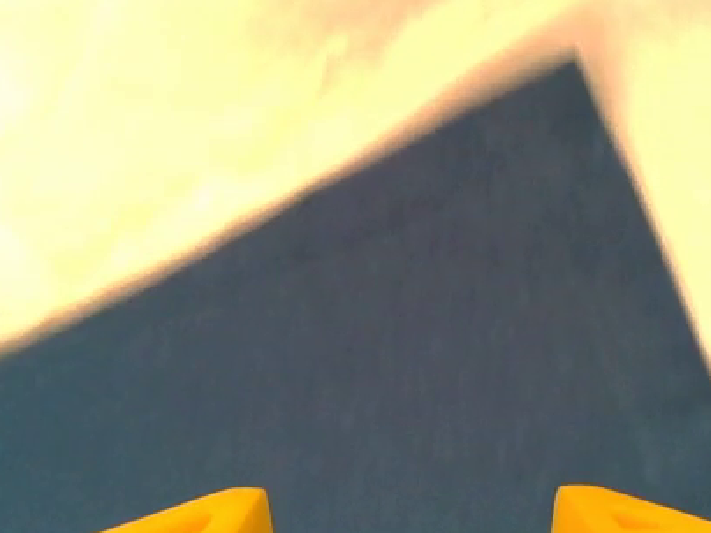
Operator: Need the farther of the spot at pixel (578, 456) and the spot at pixel (122, 377) from the camera.
Robot: spot at pixel (122, 377)
Operator: Need the farther of the spot at pixel (687, 57) and the spot at pixel (351, 345) from the camera.
Robot: spot at pixel (351, 345)
Operator: Distance of the spot at pixel (178, 106) from the lens? Measure in inches.
Robot: 7.4
Operator: Taking 14 inches as the threshold, is the spot at pixel (282, 115) beyond it from the camera? (yes/no)
Robot: No
Operator: What's the distance from my viewpoint to the spot at pixel (76, 241)? Measure in inches.
Robot: 8.1
